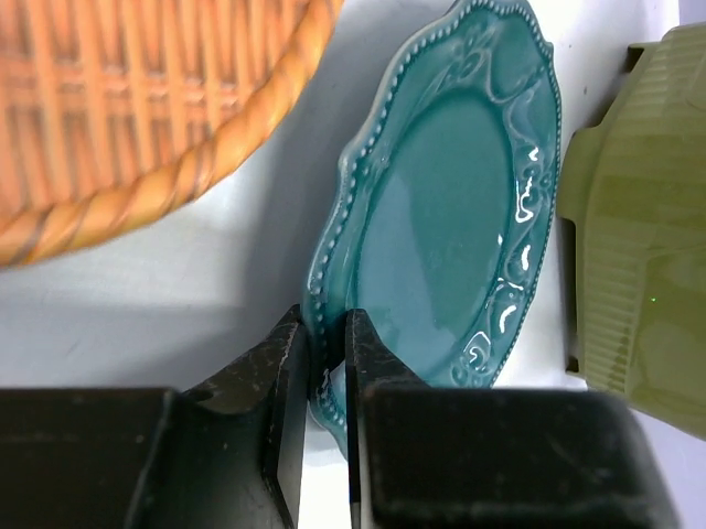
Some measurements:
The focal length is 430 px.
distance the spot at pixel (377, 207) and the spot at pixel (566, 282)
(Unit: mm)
315 millimeters
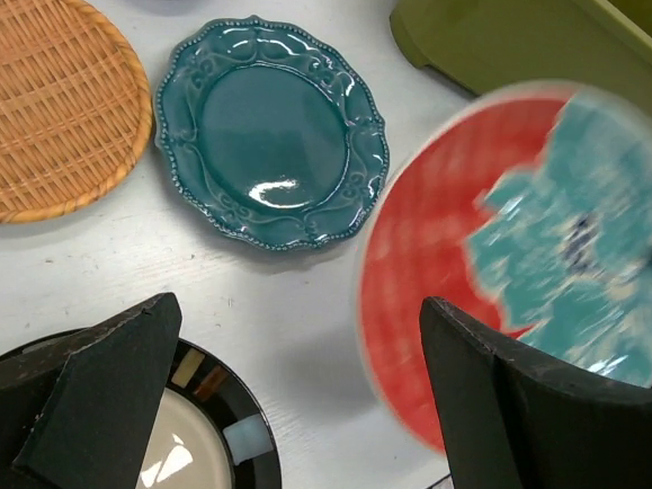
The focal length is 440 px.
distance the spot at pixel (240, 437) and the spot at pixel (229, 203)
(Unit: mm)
169 millimeters
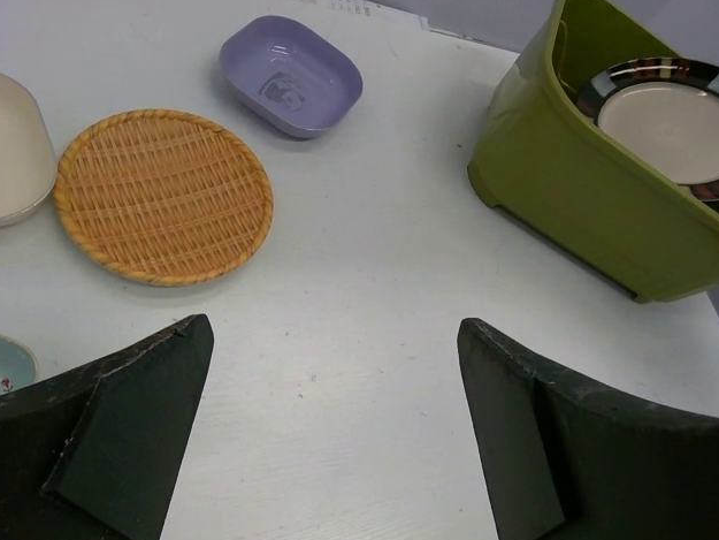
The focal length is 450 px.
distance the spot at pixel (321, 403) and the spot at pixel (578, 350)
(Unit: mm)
326 millimeters
